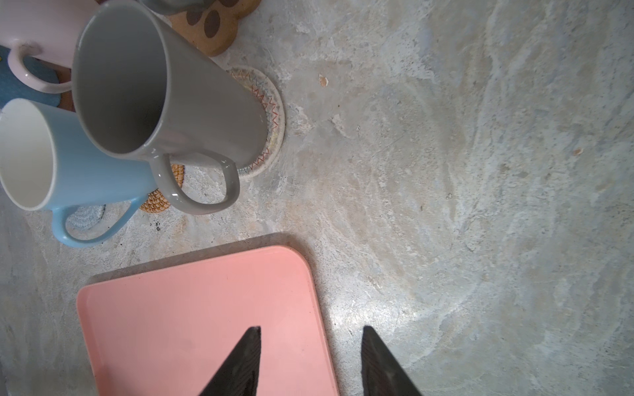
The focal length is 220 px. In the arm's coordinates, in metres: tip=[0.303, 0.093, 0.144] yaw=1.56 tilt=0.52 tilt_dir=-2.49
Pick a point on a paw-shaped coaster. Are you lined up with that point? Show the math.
Paw-shaped coaster: pixel (208, 28)
Spot straight below the gripper: (347, 258)
Error right in the picture ≈ -0.145 m
Error up in the picture ≈ 0.223 m
Picture right, in the arm's axes = (cos(yaw), sin(yaw)) = (cos(1.56), sin(1.56)) = (0.011, 1.000)
Picture up, in the arm's axes = (-sin(yaw), cos(yaw)) = (-1.000, 0.011)
Move = error right × picture right + error up × picture up = -0.145 × (0.011, 1.000) + 0.223 × (-1.000, 0.011) = (-0.225, -0.143) m
New position = tip + move = (0.303, 0.093) + (-0.225, -0.143) = (0.078, -0.050) m
Distance to move = √((-0.225)² + (-0.143)²) = 0.267 m
Lined up (within 0.02 m)? 0.267 ≥ 0.02, so no
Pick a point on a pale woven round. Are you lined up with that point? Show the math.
Pale woven round: pixel (249, 77)
Spot straight below the gripper: (347, 258)
Error right in the picture ≈ -0.098 m
Error up in the picture ≈ 0.170 m
Picture right, in the arm's axes = (cos(yaw), sin(yaw)) = (cos(1.56), sin(1.56)) = (0.011, 1.000)
Picture up, in the arm's axes = (-sin(yaw), cos(yaw)) = (-1.000, 0.011)
Move = error right × picture right + error up × picture up = -0.098 × (0.011, 1.000) + 0.170 × (-1.000, 0.011) = (-0.171, -0.096) m
New position = tip + move = (0.303, 0.093) + (-0.171, -0.096) = (0.132, -0.003) m
Distance to move = √((-0.171)² + (-0.096)²) = 0.196 m
Lined up (within 0.02 m)? 0.196 ≥ 0.02, so no
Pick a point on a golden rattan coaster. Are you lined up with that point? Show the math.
Golden rattan coaster: pixel (157, 204)
Spot straight below the gripper: (347, 258)
Error right in the picture ≈ -0.239 m
Error up in the picture ≈ 0.049 m
Picture right, in the arm's axes = (cos(yaw), sin(yaw)) = (cos(1.56), sin(1.56)) = (0.011, 1.000)
Picture up, in the arm's axes = (-sin(yaw), cos(yaw)) = (-1.000, 0.011)
Move = error right × picture right + error up × picture up = -0.239 × (0.011, 1.000) + 0.049 × (-1.000, 0.011) = (-0.052, -0.238) m
New position = tip + move = (0.303, 0.093) + (-0.052, -0.238) = (0.251, -0.145) m
Distance to move = √((-0.052)² + (-0.238)²) = 0.244 m
Lined up (within 0.02 m)? 0.244 ≥ 0.02, so no
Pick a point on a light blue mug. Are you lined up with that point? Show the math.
Light blue mug: pixel (58, 175)
Spot straight below the gripper: (347, 258)
Error right in the picture ≈ -0.206 m
Error up in the picture ≈ 0.074 m
Picture right, in the arm's axes = (cos(yaw), sin(yaw)) = (cos(1.56), sin(1.56)) = (0.011, 1.000)
Picture up, in the arm's axes = (-sin(yaw), cos(yaw)) = (-1.000, 0.011)
Move = error right × picture right + error up × picture up = -0.206 × (0.011, 1.000) + 0.074 × (-1.000, 0.011) = (-0.076, -0.205) m
New position = tip + move = (0.303, 0.093) + (-0.076, -0.205) = (0.227, -0.112) m
Distance to move = √((-0.076)² + (-0.205)²) = 0.219 m
Lined up (within 0.02 m)? 0.219 ≥ 0.02, so no
